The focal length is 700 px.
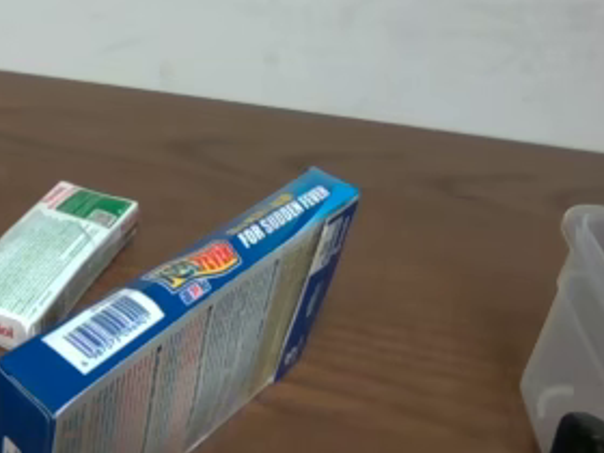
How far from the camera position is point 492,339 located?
0.406m

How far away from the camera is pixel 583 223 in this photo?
0.320 m

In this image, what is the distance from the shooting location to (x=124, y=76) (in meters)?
0.601

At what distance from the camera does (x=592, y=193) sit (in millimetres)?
589

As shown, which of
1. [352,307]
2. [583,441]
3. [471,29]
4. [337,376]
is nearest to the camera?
[583,441]

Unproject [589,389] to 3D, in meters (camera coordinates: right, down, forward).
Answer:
(0.112, 0.064, 0.297)

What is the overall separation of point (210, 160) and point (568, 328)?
0.937ft

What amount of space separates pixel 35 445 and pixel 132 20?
1.506ft

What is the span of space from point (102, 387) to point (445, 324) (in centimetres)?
25.3

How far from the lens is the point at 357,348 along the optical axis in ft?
1.235

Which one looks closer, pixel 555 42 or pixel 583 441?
pixel 583 441

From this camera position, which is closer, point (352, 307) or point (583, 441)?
point (583, 441)

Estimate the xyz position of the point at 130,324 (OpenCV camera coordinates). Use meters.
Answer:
(-0.052, 0.030, 0.208)

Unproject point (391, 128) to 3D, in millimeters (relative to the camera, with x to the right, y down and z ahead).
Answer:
(75, -86, 628)

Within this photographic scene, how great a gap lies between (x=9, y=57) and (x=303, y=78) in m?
0.259

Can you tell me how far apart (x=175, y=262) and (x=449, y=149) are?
41.8cm

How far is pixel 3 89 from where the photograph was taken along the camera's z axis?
556mm

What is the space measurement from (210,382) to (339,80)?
39.7cm

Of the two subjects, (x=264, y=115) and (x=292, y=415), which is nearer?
(x=292, y=415)

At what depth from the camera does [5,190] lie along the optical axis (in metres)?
0.434

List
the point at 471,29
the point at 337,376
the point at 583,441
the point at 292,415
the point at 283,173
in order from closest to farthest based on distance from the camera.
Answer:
the point at 583,441, the point at 292,415, the point at 337,376, the point at 283,173, the point at 471,29

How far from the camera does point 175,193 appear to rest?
47.1 centimetres

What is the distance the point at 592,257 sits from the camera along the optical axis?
30.0 centimetres
